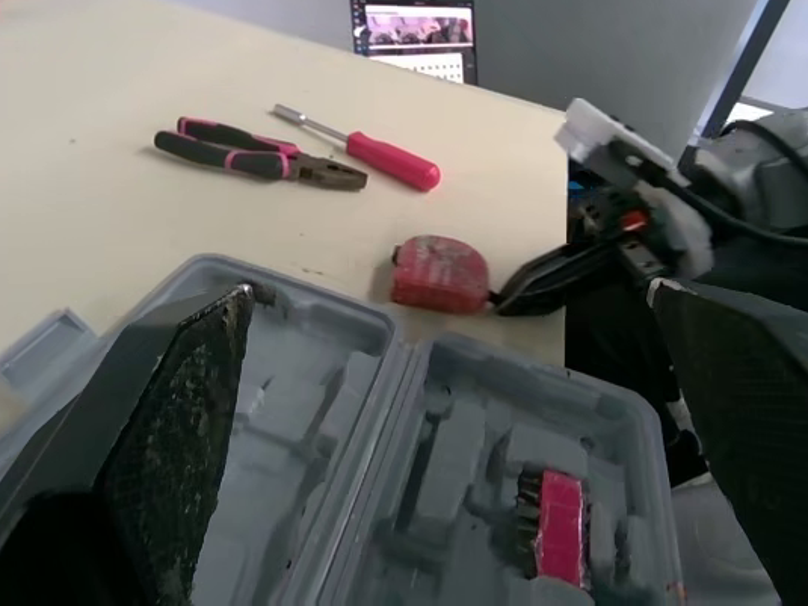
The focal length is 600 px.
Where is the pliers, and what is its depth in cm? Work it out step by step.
Location: (210, 144)
Opposite edges: (159, 132), (365, 178)
Span in the image = √((365 - 159)² + (178 - 132)²) = 211 px
Actual span ≈ 14.5 cm
Depth = focal length × actual span / span in the image = 600 × 14.5 / 211 = 41.2 cm
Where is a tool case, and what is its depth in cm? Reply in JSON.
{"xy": [382, 448], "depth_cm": 23.3}
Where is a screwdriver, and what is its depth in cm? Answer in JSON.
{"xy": [385, 156], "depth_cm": 45.3}
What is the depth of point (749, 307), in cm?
8.0
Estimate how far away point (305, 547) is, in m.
0.193
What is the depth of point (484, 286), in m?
0.338
